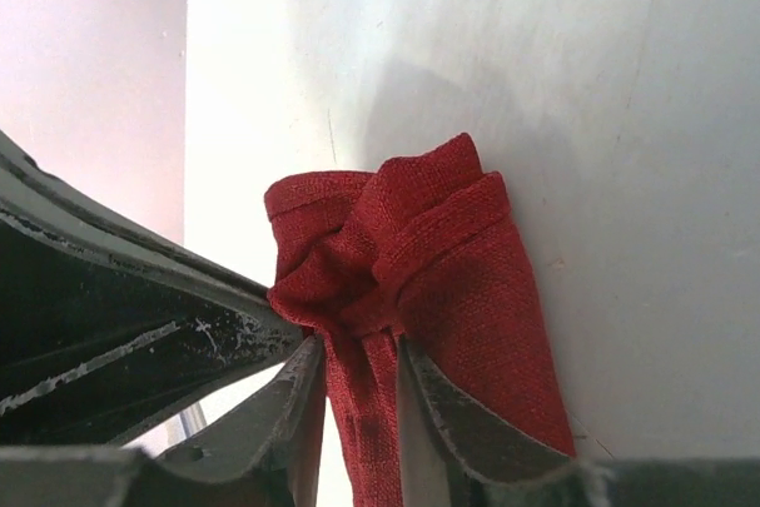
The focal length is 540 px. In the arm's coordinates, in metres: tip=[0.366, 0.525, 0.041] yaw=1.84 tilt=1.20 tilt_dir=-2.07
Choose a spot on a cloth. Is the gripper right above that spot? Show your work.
Cloth: pixel (400, 247)
Going straight down, the gripper lands at: (360, 345)
Gap right in the picture ≈ 0.024 m
Gap up in the picture ≈ 0.030 m
Picture right, in the arm's axes = (cos(yaw), sin(yaw)) = (cos(1.84), sin(1.84)) = (-0.266, 0.964)
Picture up, in the arm's axes = (-sin(yaw), cos(yaw)) = (-0.964, -0.266)
Move = gap right × picture right + gap up × picture up = 0.024 × (-0.266, 0.964) + 0.030 × (-0.964, -0.266) = (-0.035, 0.015) m
Target = tip + move = (0.366, 0.525) + (-0.035, 0.015) = (0.331, 0.540) m
Length of the move = √((-0.035)² + 0.015²) = 0.038 m
Lined up (within 0.02 m)? 0.038 ≥ 0.02, so no
